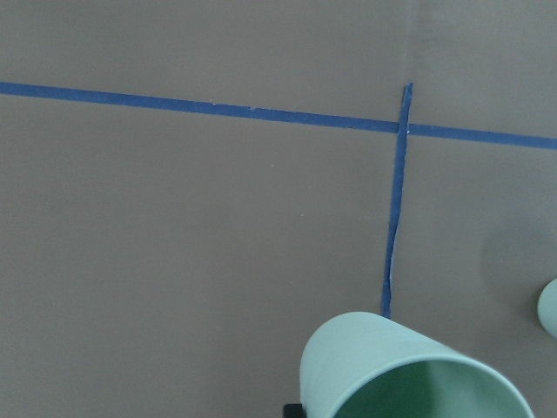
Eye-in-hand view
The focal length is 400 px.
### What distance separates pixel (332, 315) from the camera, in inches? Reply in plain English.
Pixel (332, 315) has a depth from the camera of 14.0 inches.

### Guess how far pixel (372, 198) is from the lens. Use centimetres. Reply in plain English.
The camera is separated from pixel (372, 198) by 35.5 centimetres.

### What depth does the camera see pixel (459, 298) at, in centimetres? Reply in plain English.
Pixel (459, 298) lies at roughly 36.1 centimetres from the camera.

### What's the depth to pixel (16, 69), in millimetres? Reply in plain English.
The camera sees pixel (16, 69) at a depth of 334 millimetres.

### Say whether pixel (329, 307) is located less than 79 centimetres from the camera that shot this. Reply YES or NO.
YES

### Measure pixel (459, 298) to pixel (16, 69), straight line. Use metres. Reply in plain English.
From pixel (459, 298) to pixel (16, 69) it is 0.427 metres.

